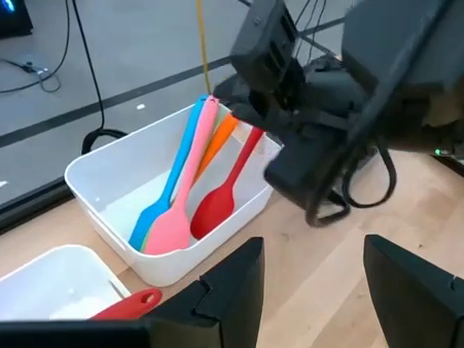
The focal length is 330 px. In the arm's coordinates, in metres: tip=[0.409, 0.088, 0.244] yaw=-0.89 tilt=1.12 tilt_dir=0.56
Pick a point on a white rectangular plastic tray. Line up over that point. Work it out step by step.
White rectangular plastic tray: at (104, 201)
Spot straight below the gripper: below the image
Offset right in the image ≈ -0.156 m
Offset up in the image ≈ 0.181 m
Image right, in the arm's axes = (cos(yaw), sin(yaw)) = (cos(-0.89), sin(-0.89)) = (0.629, -0.777)
Image up, in the arm's axes = (-sin(yaw), cos(yaw)) = (0.777, 0.629)
Move = offset right · image right + offset up · image up = -0.156 · (0.629, -0.777) + 0.181 · (0.777, 0.629) = (0.043, 0.235) m
Target = tip + move = (0.409, 0.088) + (0.043, 0.235) = (0.452, 0.323) m
Distance to move = √(0.043² + 0.235²) = 0.239 m
Lined up before moving (within 0.02 m)? 0.239 ≥ 0.02, so no
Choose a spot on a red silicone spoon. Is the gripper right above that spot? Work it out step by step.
Red silicone spoon: at (218, 196)
Spot straight below the gripper: below the image
Offset right in the image ≈ -0.034 m
Offset up in the image ≈ 0.192 m
Image right, in the arm's axes = (cos(yaw), sin(yaw)) = (cos(-0.89), sin(-0.89)) = (0.629, -0.777)
Image up, in the arm's axes = (-sin(yaw), cos(yaw)) = (0.777, 0.629)
Move = offset right · image right + offset up · image up = -0.034 · (0.629, -0.777) + 0.192 · (0.777, 0.629) = (0.128, 0.147) m
Target = tip + move = (0.409, 0.088) + (0.128, 0.147) = (0.537, 0.235) m
Distance to move = √(0.128² + 0.147²) = 0.195 m
Lined up (within 0.02 m)? 0.195 ≥ 0.02, so no
